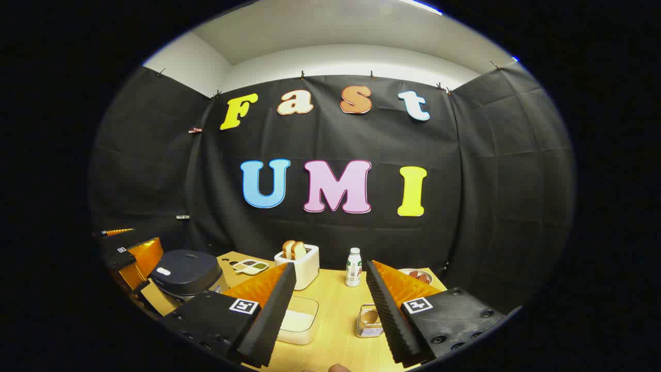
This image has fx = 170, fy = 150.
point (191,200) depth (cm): 81.6
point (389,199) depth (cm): 83.3
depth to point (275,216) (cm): 87.0
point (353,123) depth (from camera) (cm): 86.3
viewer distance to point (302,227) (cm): 85.9
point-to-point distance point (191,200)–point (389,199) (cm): 124.2
